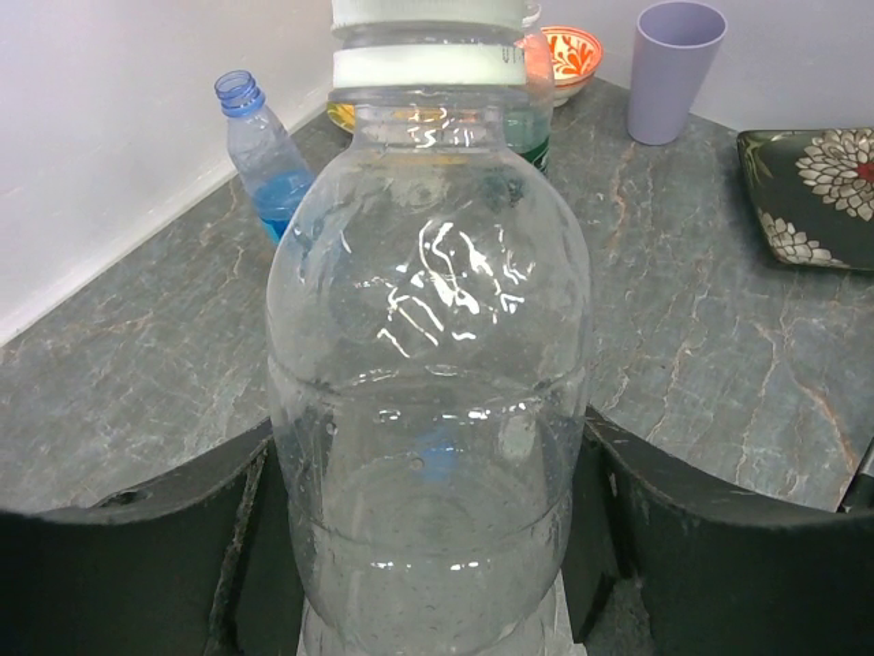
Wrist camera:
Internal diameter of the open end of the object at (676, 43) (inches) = 2.8
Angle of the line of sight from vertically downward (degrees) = 33
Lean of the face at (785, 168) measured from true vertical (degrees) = 81
